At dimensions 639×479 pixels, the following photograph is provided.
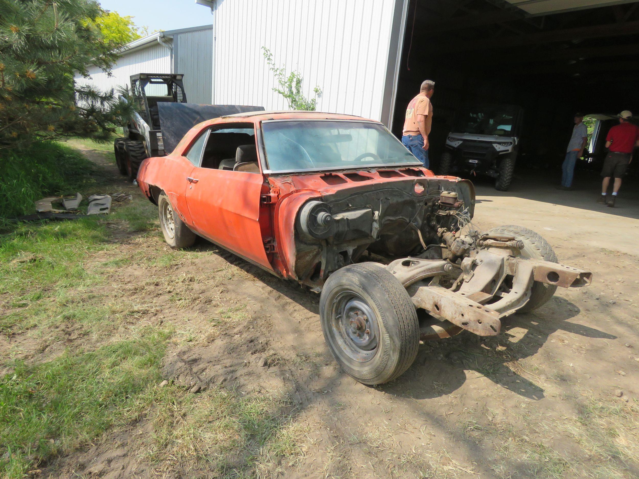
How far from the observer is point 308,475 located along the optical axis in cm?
209

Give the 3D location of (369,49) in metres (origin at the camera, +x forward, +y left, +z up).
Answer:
(7.39, -0.91, 3.44)

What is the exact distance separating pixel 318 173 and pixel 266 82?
739 cm

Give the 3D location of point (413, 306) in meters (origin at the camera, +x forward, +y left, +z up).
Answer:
(2.56, -0.59, -0.42)

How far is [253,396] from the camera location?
8.57 feet

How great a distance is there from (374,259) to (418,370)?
1301 mm

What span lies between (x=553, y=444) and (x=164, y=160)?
4778 mm

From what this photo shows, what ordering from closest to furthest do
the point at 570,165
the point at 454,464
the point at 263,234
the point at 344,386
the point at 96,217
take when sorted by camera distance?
the point at 454,464, the point at 344,386, the point at 263,234, the point at 96,217, the point at 570,165

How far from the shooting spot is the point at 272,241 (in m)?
3.30

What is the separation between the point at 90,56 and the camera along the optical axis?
19.7ft

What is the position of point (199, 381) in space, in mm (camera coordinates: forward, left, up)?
(2729, 802, -946)

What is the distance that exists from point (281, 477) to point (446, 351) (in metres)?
1.65

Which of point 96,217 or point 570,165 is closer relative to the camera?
point 96,217

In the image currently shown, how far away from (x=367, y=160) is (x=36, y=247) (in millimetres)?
4006

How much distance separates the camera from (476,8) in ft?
38.7

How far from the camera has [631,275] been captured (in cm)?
469

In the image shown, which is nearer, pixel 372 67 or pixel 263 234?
pixel 263 234

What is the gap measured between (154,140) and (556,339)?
26.3ft

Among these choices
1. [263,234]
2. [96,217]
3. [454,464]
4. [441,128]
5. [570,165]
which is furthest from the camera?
[441,128]

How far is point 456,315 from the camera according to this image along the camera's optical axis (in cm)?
246

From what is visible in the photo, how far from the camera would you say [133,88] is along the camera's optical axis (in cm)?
1005

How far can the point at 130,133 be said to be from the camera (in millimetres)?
10109
